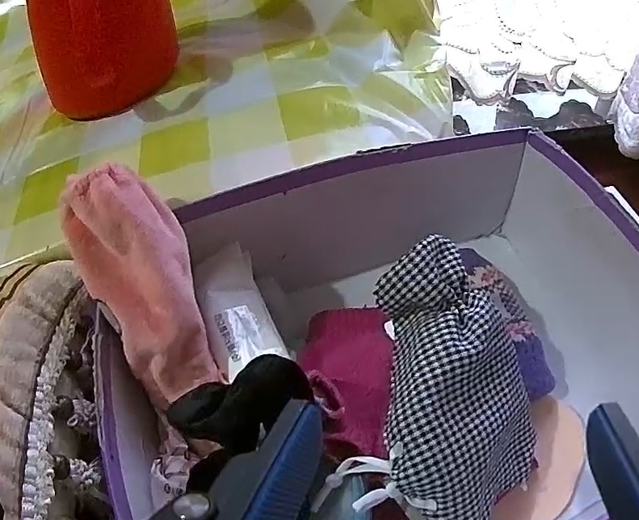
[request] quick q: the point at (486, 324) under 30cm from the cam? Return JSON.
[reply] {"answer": true}
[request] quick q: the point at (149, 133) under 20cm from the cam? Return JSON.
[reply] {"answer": false}
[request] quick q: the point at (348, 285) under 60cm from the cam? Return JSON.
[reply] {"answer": true}
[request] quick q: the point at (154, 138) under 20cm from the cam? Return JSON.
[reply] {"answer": false}
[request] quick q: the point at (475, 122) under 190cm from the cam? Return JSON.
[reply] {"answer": true}
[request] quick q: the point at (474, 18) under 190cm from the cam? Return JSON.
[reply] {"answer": true}
